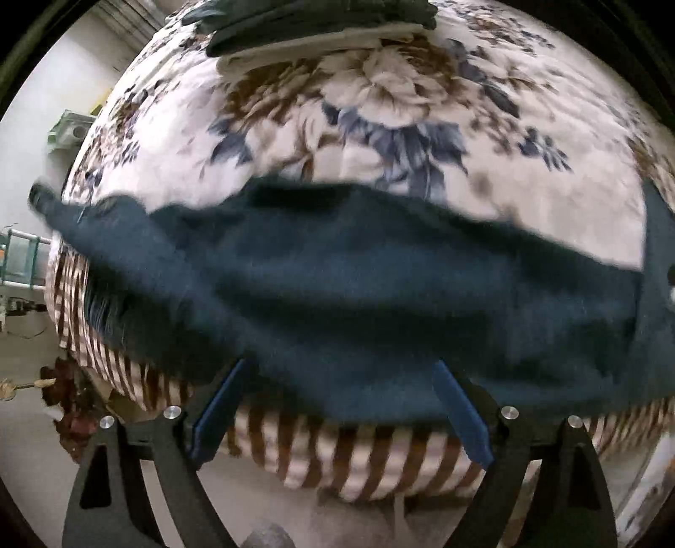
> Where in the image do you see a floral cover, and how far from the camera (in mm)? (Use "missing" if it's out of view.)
[379, 88], 212 mm
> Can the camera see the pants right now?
yes
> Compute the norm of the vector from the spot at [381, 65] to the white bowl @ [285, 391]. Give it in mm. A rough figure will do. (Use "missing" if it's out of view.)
missing
